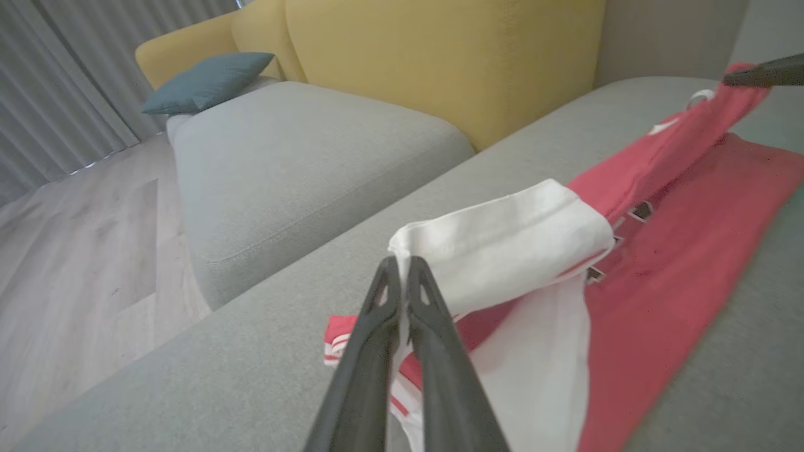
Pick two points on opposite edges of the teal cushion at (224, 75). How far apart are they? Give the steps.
Actual size: about 65.1 cm
Endpoints: (143, 110), (274, 55)
Apparent size = sqrt((274 - 143)^2 + (110 - 55)^2) = 142 px
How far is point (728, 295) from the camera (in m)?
0.198
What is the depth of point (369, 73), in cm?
87.5
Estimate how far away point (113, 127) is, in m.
2.558
